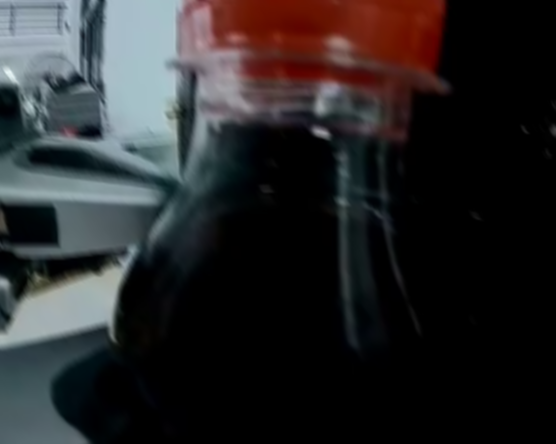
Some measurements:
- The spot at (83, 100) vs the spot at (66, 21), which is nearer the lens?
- The spot at (83, 100)
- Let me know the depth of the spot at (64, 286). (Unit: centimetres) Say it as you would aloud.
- One hundred twenty-seven centimetres
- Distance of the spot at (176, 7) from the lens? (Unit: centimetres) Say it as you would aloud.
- One hundred twenty-one centimetres
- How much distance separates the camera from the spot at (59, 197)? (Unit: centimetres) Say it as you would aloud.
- Eight centimetres
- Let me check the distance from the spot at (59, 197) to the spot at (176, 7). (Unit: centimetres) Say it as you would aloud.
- One hundred eighty-four centimetres
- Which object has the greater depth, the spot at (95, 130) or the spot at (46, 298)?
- The spot at (95, 130)
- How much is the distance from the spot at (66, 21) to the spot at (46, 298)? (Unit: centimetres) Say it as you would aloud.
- Six hundred seventy-two centimetres
